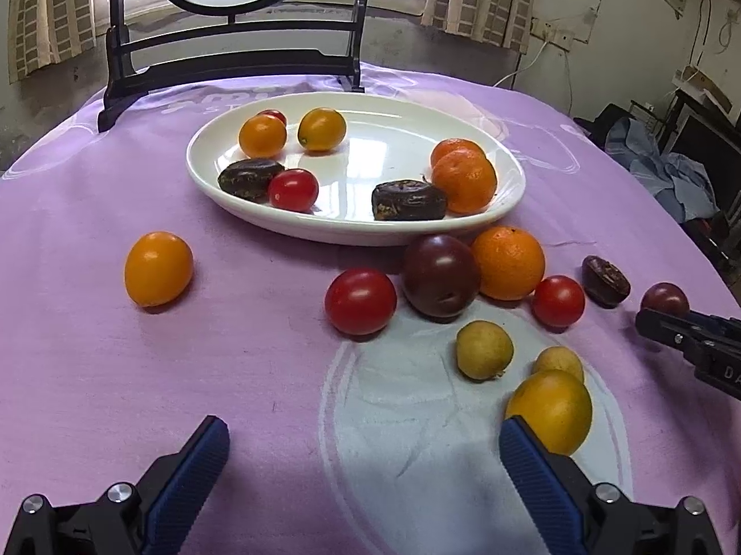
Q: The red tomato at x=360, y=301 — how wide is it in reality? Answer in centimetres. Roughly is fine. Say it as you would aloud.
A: Three centimetres
